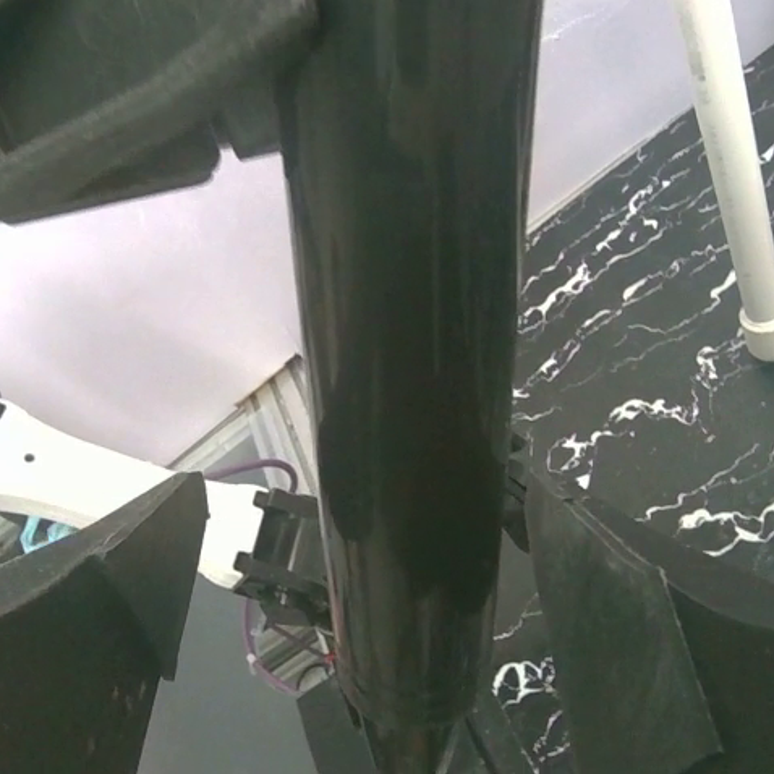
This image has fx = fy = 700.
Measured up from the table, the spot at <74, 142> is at 461 mm.
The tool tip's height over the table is 381 mm.
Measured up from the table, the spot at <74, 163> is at 459 mm.
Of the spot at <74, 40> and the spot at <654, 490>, the spot at <654, 490> is lower.
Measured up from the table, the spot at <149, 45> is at 466 mm.
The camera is 487 mm above the table.
